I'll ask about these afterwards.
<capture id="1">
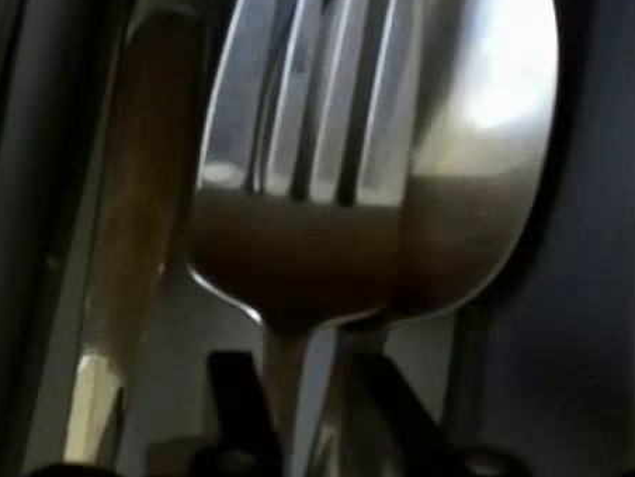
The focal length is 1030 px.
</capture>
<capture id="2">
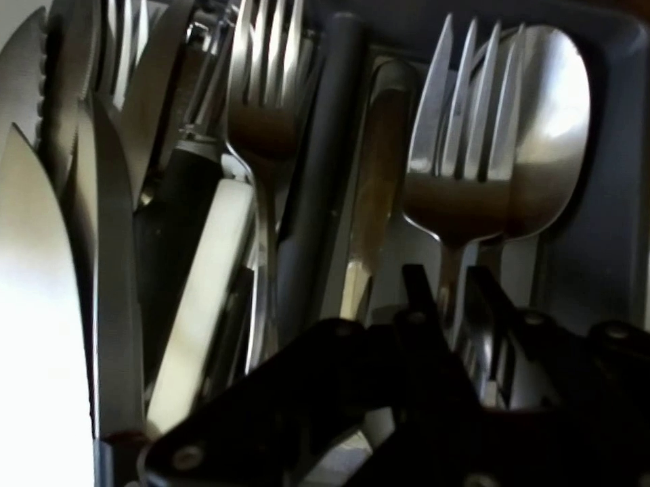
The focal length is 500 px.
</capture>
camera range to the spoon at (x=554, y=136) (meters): 0.182
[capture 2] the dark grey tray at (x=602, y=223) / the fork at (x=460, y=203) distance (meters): 0.051
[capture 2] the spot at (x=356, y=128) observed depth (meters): 0.205
